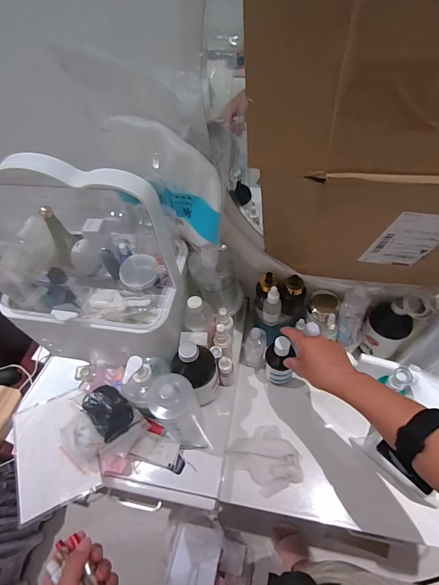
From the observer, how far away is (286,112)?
0.974 feet

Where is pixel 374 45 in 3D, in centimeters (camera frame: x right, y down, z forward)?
(11.7, -18.5, 24.1)

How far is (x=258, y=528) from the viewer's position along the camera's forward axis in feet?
3.718

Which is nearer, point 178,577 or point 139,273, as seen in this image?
point 139,273

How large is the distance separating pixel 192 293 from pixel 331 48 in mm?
407

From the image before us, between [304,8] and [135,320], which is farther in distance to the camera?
[135,320]

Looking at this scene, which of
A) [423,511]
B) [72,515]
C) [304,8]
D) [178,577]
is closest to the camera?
[304,8]

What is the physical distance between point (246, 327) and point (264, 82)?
520 mm

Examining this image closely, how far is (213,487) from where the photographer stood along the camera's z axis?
53.2 centimetres

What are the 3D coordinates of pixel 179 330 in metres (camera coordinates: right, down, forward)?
(-0.071, 0.067, 0.568)

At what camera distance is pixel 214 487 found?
1.746 feet

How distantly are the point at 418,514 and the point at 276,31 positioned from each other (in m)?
0.677

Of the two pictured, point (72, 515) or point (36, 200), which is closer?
point (36, 200)

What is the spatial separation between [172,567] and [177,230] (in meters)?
1.121

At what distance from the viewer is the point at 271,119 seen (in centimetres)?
30.7

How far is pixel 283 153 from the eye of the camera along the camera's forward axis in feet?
1.082

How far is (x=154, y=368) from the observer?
1.723 feet

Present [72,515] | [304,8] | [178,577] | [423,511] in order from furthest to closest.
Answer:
[72,515] > [178,577] > [423,511] > [304,8]

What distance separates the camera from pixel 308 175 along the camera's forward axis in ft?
1.100

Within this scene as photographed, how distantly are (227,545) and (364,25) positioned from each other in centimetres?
128.5

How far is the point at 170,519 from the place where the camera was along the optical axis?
1.143m

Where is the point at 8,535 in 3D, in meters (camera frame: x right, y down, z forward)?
(-0.664, 0.767, 1.010)

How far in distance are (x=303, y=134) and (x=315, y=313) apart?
37.3cm
